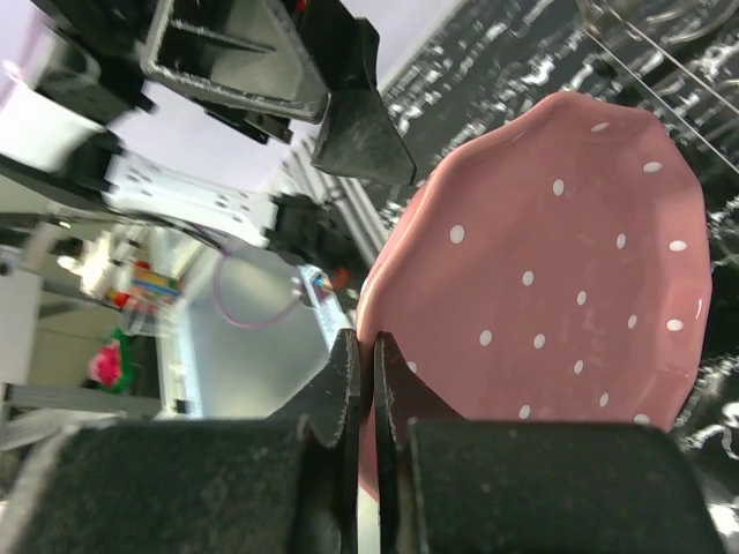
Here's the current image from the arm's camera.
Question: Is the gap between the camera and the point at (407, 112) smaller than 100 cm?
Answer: yes

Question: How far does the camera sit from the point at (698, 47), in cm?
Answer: I'd say 45.8 cm.

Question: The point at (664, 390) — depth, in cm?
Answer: Roughly 22.7 cm.

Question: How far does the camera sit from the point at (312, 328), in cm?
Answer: 71.5 cm or so.

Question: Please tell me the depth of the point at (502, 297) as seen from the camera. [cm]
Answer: Approximately 17.9 cm.

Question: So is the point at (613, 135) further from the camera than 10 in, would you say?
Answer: no

